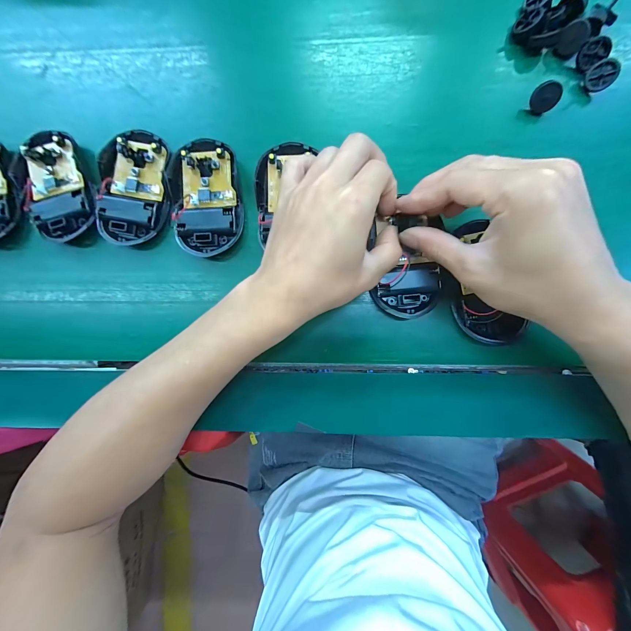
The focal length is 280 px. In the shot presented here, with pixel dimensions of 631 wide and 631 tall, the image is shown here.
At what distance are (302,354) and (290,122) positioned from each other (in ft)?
0.66

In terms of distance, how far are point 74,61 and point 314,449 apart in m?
0.50

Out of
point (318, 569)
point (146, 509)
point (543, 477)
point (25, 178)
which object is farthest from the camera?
point (146, 509)

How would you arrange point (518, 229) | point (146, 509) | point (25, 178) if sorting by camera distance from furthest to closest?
point (146, 509) > point (25, 178) > point (518, 229)

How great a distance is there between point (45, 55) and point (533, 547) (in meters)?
1.18

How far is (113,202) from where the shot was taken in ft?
0.74

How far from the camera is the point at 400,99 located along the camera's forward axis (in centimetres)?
23.5

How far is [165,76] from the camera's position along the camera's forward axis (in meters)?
0.24

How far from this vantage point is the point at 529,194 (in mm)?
135

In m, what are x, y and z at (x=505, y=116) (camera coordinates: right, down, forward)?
(0.162, -0.170, 0.235)

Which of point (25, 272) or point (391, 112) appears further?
point (25, 272)

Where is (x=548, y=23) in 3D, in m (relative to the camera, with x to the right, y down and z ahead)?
(0.181, -0.227, 0.215)

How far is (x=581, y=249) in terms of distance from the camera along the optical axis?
13.8 cm

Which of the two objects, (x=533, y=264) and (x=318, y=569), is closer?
(x=533, y=264)

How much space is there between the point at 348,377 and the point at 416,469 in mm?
228

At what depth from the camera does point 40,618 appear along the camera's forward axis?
0.17 metres

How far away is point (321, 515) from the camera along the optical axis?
1.121 ft

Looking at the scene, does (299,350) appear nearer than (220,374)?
No

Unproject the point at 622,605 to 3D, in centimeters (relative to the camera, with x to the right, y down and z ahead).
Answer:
(52.3, 49.5, 46.9)

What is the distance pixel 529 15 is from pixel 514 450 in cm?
116.3

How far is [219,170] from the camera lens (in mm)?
233

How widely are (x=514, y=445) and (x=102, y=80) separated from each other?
132.5 cm

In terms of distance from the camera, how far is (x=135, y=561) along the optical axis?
0.87m
